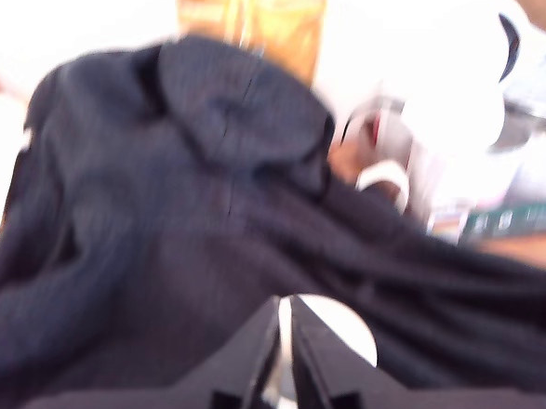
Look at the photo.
Depth to pixel (403, 124), please. Report lengths in cm. Return JSON.
=> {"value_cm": 46.2}
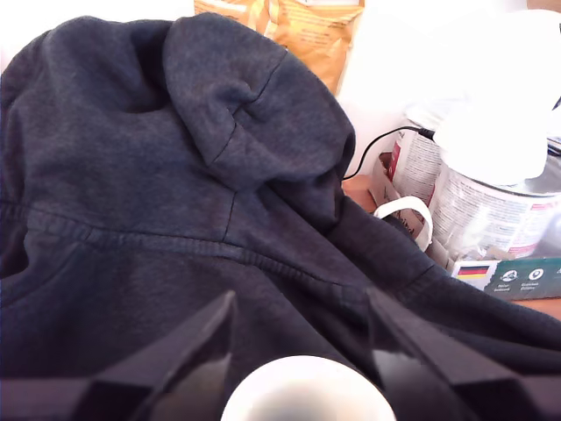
Depth to pixel (333, 230), please. Report lengths in cm. Return JSON.
=> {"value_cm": 36.7}
